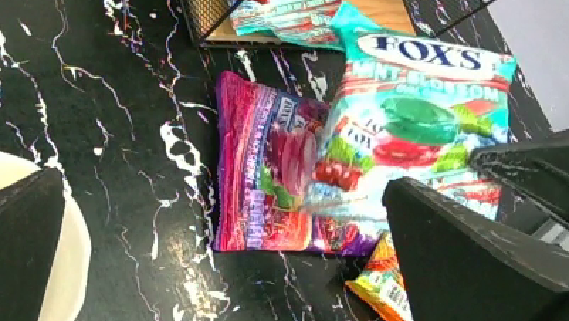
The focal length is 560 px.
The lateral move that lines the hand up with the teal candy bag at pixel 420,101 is 0.122 metres right.
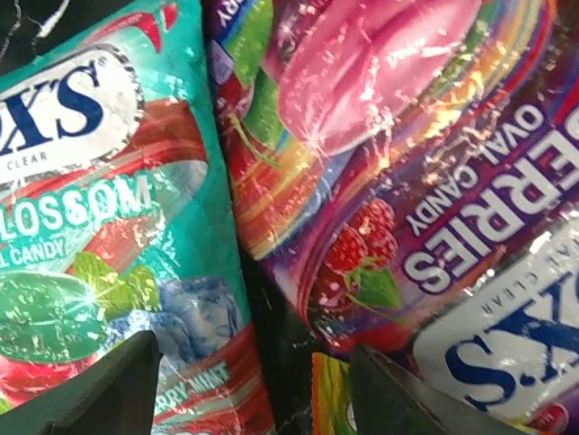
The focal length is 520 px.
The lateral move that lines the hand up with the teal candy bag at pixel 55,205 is 0.053 metres left.
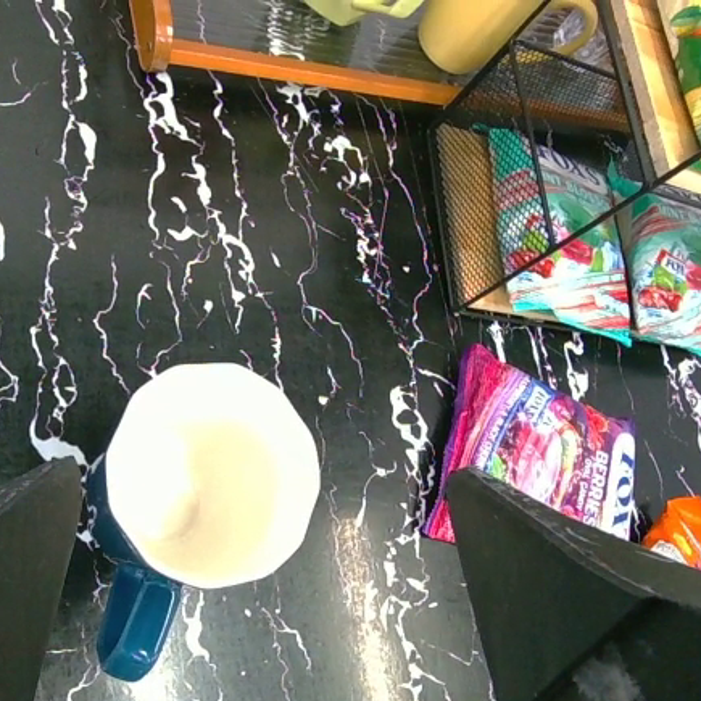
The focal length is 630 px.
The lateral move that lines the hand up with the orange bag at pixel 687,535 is 0.303 metres right.
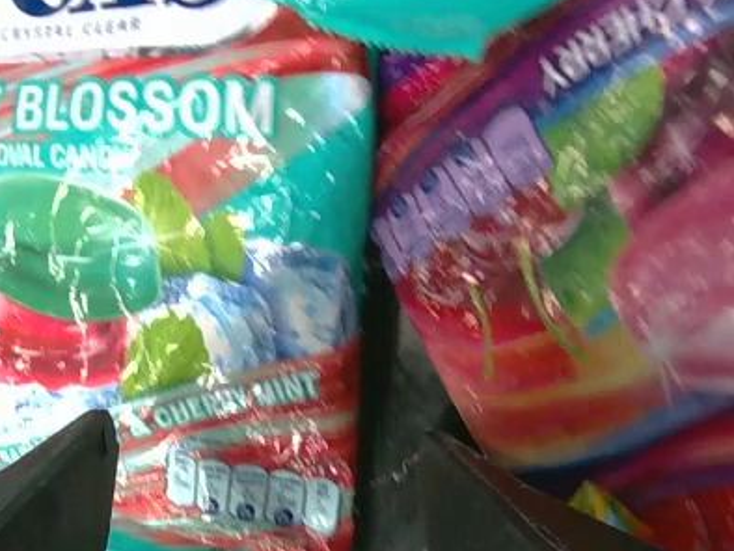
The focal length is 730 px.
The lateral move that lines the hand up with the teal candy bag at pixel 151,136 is 0.021 metres left.
